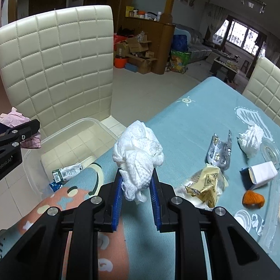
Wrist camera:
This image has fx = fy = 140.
* **camera depth of the teal tablecloth @ (192,121):** 26cm
* **Euclidean distance the gold wrapper @ (203,187) to the orange peel @ (253,198):** 10cm
* **range to the gold wrapper @ (203,187):** 14cm
* **the teal tablecloth @ (192,121) distance from the crumpled white paper towel @ (138,156):** 19cm
* **depth to the spot at pixel (180,242):** 5cm
* **the spot at pixel (212,40) to the cream chair @ (60,60) straight line:** 580cm
